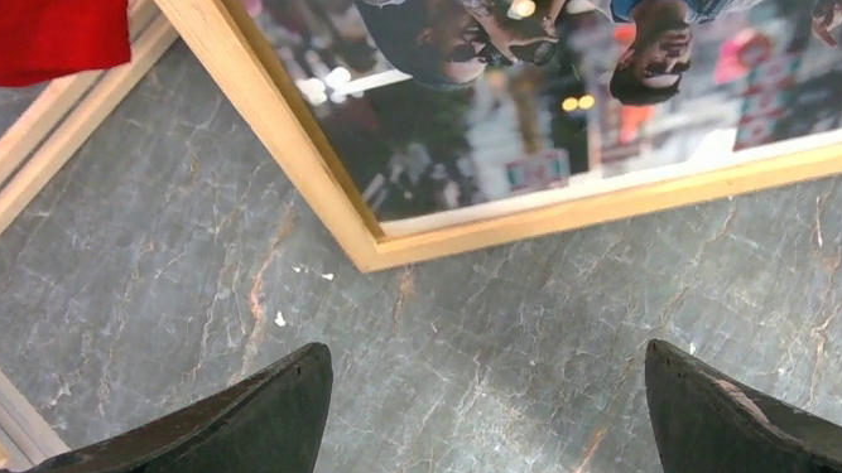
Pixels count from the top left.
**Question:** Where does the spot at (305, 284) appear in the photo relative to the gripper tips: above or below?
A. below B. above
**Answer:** B

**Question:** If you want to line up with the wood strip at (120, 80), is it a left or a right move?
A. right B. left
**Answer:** B

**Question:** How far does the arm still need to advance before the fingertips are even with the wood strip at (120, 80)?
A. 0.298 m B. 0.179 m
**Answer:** A

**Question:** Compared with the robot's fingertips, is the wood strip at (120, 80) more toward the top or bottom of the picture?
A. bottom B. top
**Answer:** B

